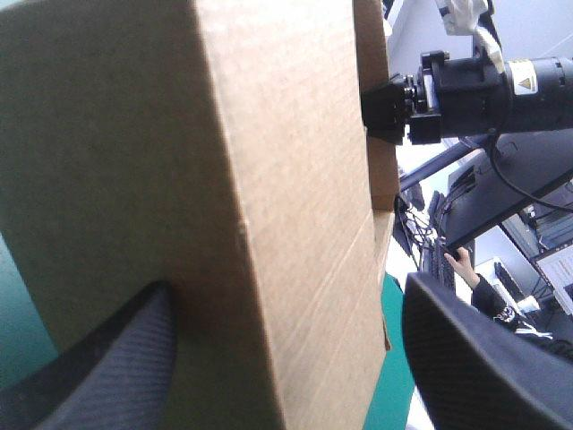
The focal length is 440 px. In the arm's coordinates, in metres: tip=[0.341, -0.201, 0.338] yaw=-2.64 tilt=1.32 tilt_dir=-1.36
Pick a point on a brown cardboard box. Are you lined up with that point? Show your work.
Brown cardboard box: at (183, 147)
Where the gripper would land if lowered vertically: (283, 312)
Offset right in the image ≈ -0.048 m
Offset up in the image ≈ 0.014 m
Image right, in the arm's axes = (cos(yaw), sin(yaw)) = (cos(-2.64), sin(-2.64)) = (-0.877, -0.481)
Image up, in the arm's axes = (-sin(yaw), cos(yaw)) = (0.481, -0.877)
Move = offset right × image right + offset up × image up = -0.048 × (-0.877, -0.481) + 0.014 × (0.481, -0.877) = (0.049, 0.011) m
New position = tip + move = (0.341, -0.201) + (0.049, 0.011) = (0.390, -0.190) m
Distance to move = √(0.049² + 0.011²) = 0.050 m
Lined up (within 0.02 m)? 0.050 ≥ 0.02, so no
